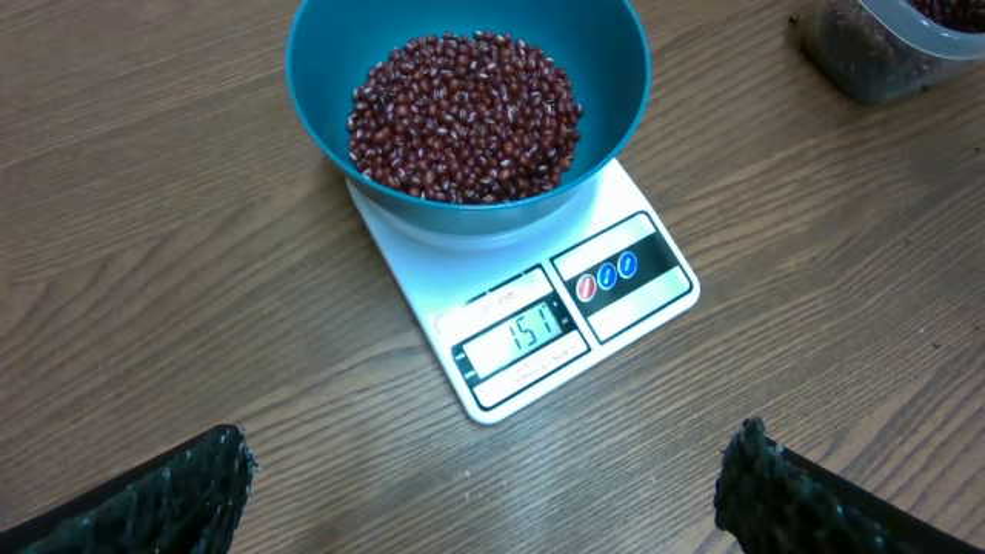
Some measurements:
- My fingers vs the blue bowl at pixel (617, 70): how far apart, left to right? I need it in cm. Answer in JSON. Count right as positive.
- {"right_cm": 6.4}
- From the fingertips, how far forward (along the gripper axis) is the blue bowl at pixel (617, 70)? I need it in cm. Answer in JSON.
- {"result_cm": 20.6}
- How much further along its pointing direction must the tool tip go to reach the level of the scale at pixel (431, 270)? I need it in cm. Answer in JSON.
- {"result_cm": 17.6}
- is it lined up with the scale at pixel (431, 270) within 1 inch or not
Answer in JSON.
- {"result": false}
